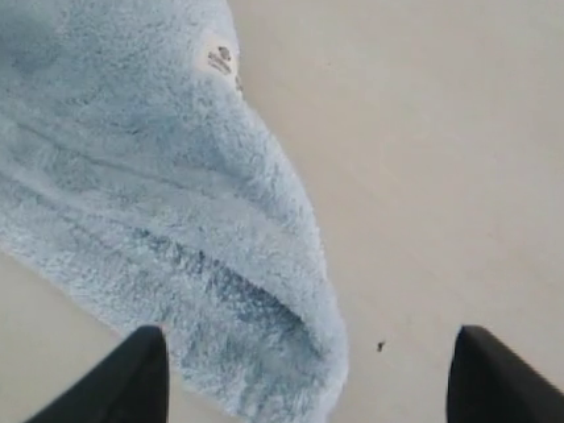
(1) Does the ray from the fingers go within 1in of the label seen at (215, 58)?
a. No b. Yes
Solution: a. No
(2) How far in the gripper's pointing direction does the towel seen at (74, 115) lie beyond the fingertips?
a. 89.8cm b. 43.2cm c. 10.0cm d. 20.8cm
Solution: c. 10.0cm
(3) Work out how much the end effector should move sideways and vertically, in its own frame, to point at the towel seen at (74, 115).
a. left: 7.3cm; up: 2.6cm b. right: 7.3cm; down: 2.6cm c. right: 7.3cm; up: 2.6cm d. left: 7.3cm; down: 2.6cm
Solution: a. left: 7.3cm; up: 2.6cm
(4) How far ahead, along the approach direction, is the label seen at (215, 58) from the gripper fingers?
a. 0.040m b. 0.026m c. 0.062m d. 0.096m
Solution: d. 0.096m
